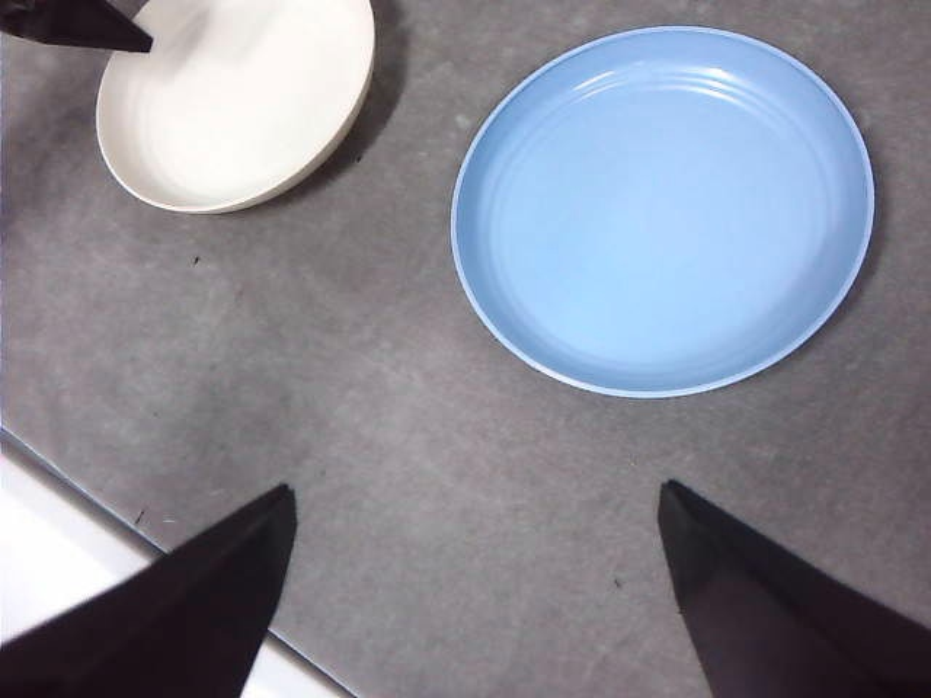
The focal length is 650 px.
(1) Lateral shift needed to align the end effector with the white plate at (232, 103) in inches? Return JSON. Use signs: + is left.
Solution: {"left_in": 6.5}
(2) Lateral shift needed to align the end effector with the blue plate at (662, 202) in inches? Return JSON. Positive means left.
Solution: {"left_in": -3.8}
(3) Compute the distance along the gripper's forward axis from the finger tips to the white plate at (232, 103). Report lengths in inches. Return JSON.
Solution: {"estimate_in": 14.4}
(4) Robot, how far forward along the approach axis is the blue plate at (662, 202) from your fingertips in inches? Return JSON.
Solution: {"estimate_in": 9.5}
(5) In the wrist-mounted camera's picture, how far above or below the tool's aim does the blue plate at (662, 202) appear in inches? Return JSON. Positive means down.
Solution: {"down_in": -0.7}
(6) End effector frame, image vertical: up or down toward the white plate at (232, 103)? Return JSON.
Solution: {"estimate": "up"}
